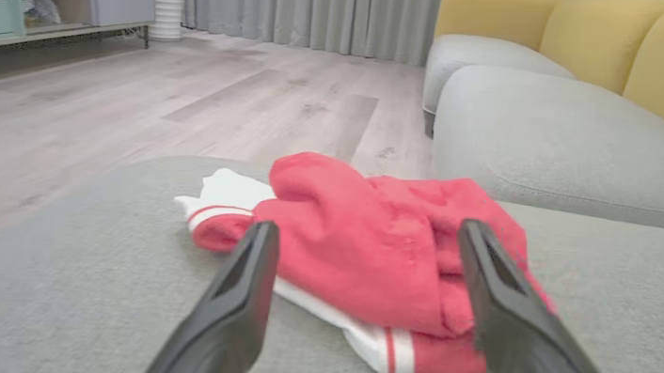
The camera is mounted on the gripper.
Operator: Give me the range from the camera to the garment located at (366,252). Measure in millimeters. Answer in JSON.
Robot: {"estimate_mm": 246}
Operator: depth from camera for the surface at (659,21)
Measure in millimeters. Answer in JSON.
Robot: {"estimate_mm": 1358}
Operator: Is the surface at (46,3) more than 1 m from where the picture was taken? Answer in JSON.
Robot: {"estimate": true}
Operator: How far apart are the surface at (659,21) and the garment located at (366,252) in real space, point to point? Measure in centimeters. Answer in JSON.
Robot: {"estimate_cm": 160.1}
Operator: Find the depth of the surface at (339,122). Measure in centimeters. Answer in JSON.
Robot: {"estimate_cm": 190.4}
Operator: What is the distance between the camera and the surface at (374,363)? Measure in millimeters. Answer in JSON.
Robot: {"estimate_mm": 226}
